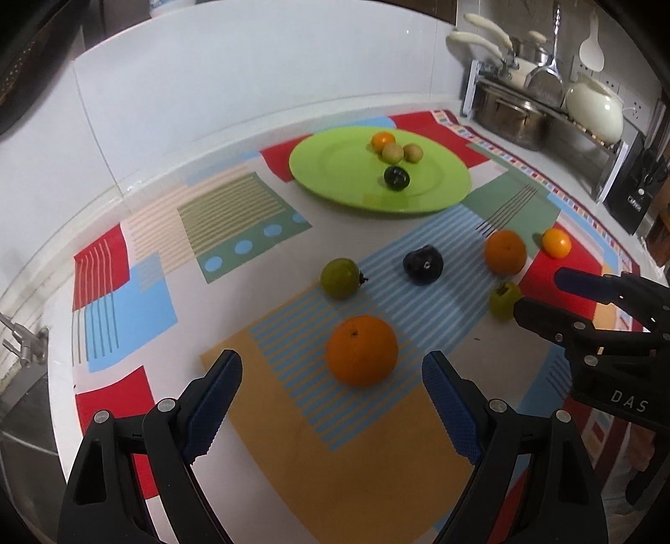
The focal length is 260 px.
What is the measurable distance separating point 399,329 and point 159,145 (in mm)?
324

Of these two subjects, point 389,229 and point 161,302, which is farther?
point 389,229

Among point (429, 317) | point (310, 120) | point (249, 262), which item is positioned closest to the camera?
point (429, 317)

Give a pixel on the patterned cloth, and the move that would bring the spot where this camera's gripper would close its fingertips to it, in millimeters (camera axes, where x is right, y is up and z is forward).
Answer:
[356,440], offset (14, -55, -3)

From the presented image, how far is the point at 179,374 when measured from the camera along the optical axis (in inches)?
5.89

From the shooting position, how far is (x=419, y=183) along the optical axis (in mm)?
266

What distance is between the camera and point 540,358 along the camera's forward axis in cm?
14.6

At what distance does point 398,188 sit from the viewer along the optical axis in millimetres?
248

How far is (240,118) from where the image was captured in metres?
0.27

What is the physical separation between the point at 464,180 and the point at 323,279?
0.699 ft

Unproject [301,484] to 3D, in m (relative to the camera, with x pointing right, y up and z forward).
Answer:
(-0.017, -0.113, 0.112)

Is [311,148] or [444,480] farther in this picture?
[311,148]

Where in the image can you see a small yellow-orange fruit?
(556, 243)

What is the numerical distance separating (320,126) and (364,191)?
0.537 ft

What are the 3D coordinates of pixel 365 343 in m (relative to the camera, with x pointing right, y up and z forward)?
(0.017, -0.031, 0.129)

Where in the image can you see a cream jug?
[595, 107]

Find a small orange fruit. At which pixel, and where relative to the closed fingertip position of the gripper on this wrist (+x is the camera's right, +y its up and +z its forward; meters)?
(383,141), offset (0.067, 0.217, 0.159)

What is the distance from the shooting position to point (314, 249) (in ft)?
0.70

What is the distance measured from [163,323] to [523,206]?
1.377 ft

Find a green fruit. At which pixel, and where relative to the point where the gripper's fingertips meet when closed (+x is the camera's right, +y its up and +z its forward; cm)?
(340, 278), offset (0.6, 3.8, 3.9)

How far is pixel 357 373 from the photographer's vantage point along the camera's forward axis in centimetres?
12.6

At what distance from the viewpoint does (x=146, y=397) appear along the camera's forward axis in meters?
0.14

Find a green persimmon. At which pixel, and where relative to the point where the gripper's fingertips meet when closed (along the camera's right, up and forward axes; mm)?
[505, 299], offset (125, 23, 24)
